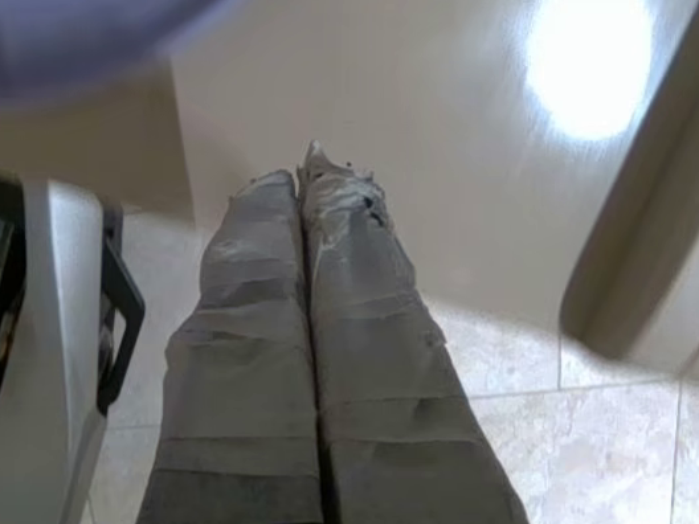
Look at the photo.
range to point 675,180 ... 22.2 centimetres
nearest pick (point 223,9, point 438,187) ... Point 223,9
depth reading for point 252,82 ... 21.6 centimetres
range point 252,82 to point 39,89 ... 5.4 centimetres
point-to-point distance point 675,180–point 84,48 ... 15.1 centimetres
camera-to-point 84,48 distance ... 20.6 centimetres
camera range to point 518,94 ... 22.4 centimetres
